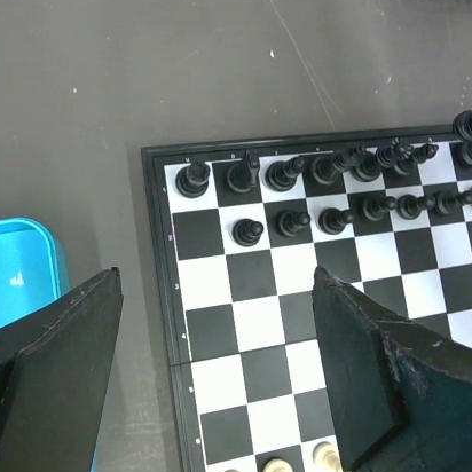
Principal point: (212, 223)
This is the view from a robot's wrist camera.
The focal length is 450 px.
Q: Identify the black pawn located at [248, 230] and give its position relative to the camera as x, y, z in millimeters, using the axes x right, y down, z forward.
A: (26, 6, 326)
